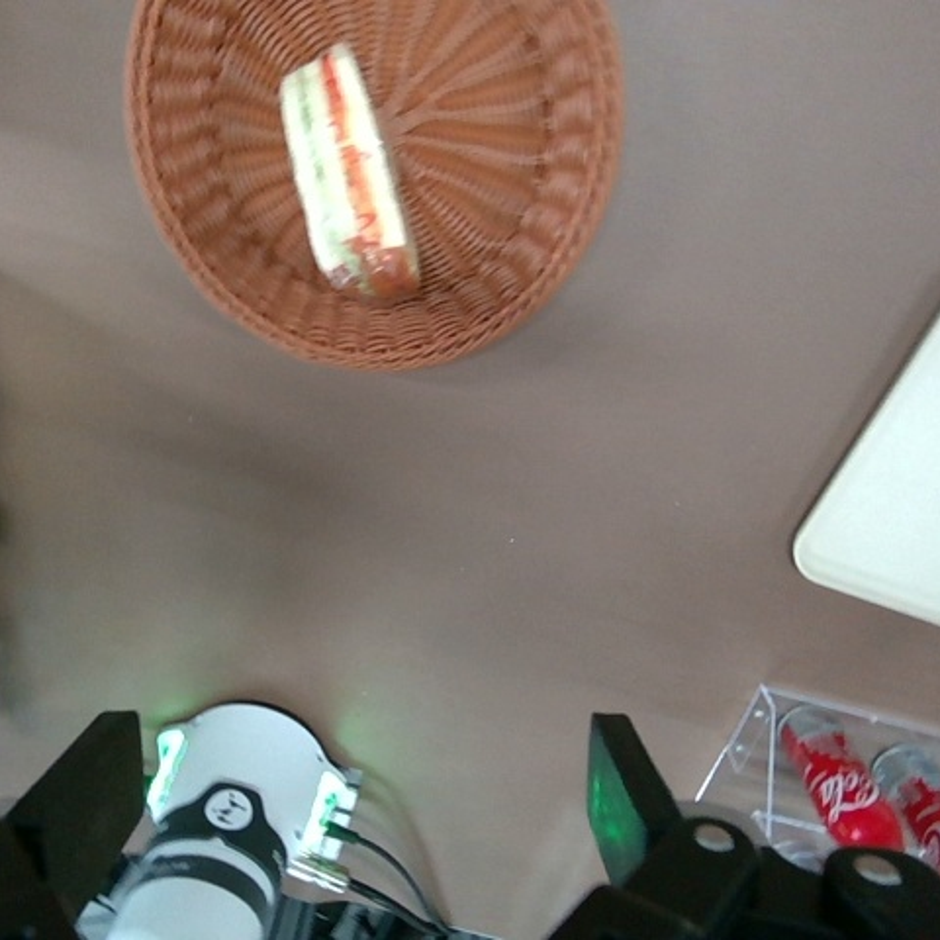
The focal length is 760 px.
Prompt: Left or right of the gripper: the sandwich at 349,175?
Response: left

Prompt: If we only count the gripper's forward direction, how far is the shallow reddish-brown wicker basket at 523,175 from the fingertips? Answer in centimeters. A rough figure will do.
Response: 37 centimeters

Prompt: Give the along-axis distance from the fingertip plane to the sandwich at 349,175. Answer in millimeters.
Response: 294 millimeters

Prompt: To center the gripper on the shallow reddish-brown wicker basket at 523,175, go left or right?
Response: right

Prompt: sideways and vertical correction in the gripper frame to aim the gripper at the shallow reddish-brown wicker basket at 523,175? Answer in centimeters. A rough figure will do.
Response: right by 8 centimeters / up by 19 centimeters

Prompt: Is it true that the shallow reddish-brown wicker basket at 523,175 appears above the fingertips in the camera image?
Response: yes

